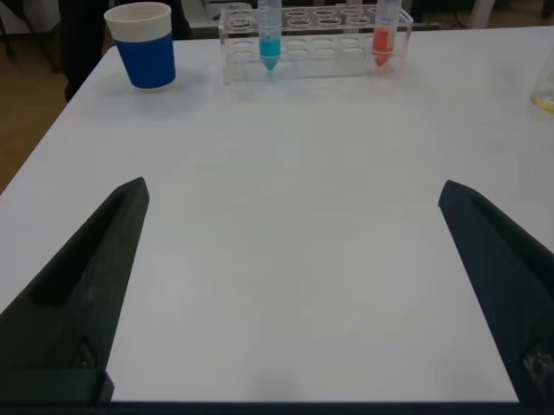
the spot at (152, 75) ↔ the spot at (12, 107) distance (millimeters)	1957
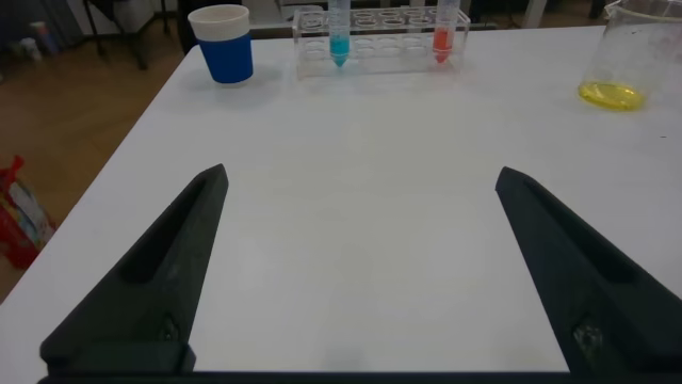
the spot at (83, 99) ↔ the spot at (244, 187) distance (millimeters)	2235
